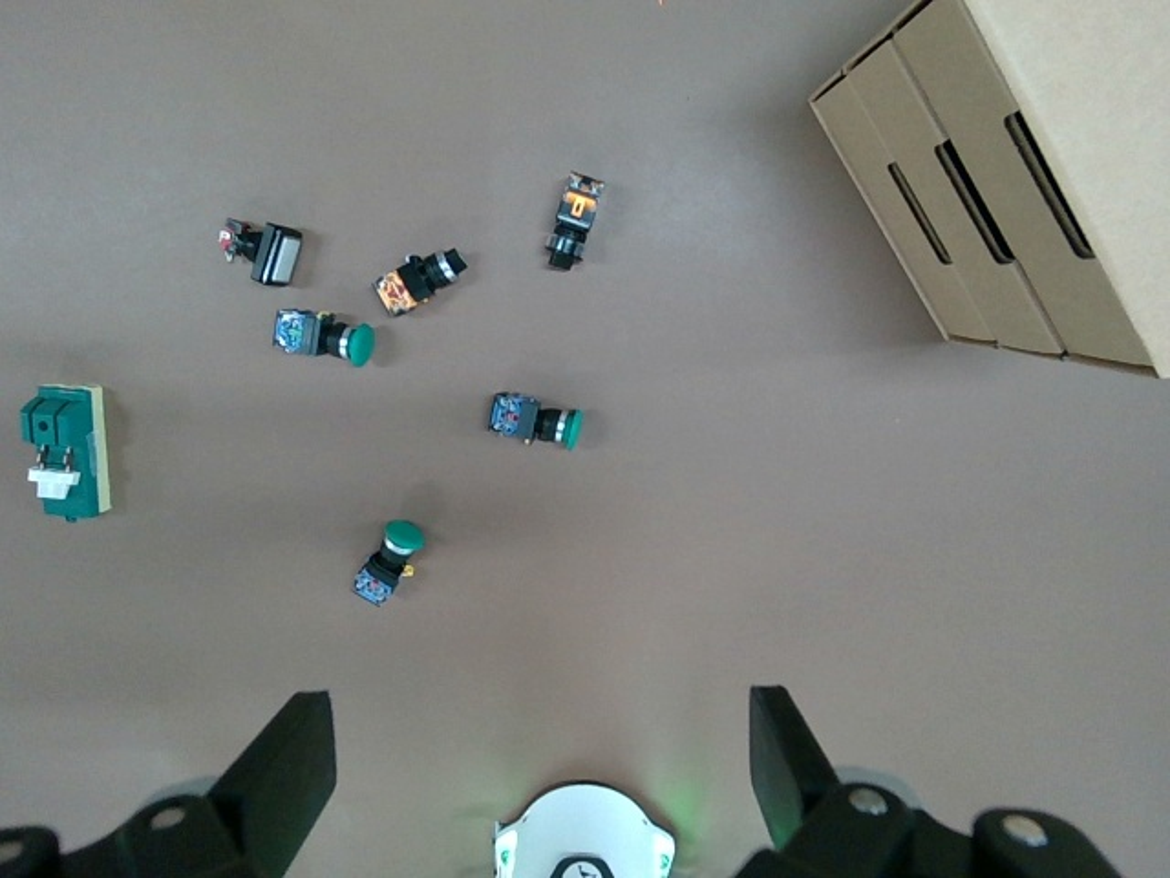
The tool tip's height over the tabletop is 488 mm.
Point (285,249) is 23 mm above the tabletop.
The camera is 634 mm above the tabletop.
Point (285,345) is 29 mm above the tabletop.
